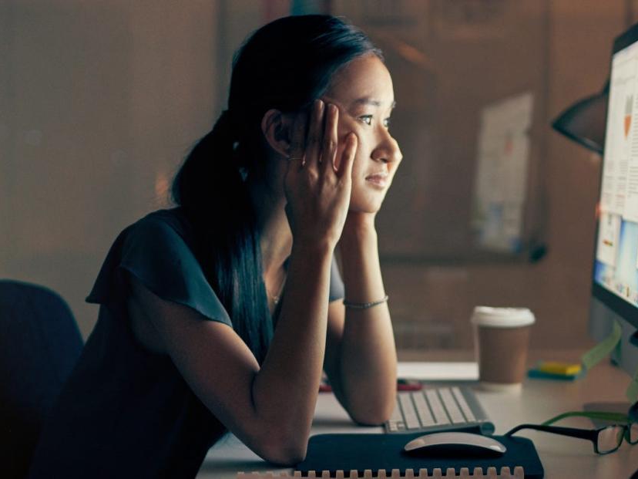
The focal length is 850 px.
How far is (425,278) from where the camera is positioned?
106 inches

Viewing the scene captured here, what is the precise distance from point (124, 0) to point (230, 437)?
137cm

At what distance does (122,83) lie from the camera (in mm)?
2127

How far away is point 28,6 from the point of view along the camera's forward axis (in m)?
2.09

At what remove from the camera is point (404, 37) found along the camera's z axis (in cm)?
264

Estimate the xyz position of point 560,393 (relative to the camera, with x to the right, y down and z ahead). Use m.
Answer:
(0.39, 0.25, 1.37)

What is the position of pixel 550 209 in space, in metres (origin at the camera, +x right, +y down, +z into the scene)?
(0.74, -0.10, 2.69)

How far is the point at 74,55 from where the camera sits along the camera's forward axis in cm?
210

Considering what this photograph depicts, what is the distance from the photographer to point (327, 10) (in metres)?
2.55

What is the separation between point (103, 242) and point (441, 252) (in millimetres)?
1073

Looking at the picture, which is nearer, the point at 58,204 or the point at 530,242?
the point at 58,204

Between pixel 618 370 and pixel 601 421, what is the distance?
418 mm

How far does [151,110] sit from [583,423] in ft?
4.53

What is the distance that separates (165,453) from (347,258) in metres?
0.41

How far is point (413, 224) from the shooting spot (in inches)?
106

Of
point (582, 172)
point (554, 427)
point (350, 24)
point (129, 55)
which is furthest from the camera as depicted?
point (582, 172)

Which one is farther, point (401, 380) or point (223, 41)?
point (223, 41)

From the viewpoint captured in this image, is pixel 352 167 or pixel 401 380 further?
pixel 401 380

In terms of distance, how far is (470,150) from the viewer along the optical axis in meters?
2.69

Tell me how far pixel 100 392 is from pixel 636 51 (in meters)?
0.89

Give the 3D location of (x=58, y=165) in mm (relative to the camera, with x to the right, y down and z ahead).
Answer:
(-641, -182, 2124)

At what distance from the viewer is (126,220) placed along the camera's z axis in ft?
7.12

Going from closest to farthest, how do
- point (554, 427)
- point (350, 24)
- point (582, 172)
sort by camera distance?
point (554, 427) < point (350, 24) < point (582, 172)
